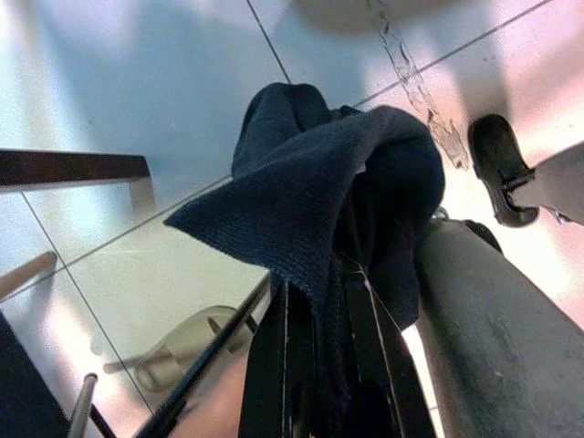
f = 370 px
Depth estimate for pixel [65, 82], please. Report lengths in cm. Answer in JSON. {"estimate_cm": 70.0}
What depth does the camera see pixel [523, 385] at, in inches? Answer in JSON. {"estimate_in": 4.6}
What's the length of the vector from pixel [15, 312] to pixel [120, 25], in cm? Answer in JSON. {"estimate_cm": 64.3}
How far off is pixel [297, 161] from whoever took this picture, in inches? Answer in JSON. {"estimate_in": 3.3}
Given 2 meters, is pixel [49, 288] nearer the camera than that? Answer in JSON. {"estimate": true}
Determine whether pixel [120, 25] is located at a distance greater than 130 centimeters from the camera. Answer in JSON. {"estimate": false}
